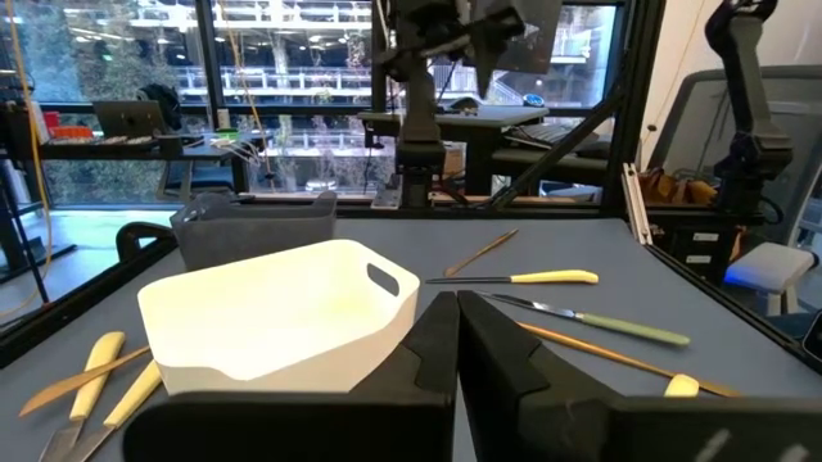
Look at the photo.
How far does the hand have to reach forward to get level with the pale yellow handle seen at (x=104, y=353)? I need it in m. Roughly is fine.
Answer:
Moving straight along its axis, the tool tip reaches the level of the pale yellow handle seen at (x=104, y=353) after 0.21 m.
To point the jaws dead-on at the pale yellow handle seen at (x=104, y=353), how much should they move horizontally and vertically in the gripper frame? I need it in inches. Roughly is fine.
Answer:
In the gripper frame, pointing the fingers straight at the pale yellow handle seen at (x=104, y=353) calls for a shift of 11 in to the left and 7 in down.
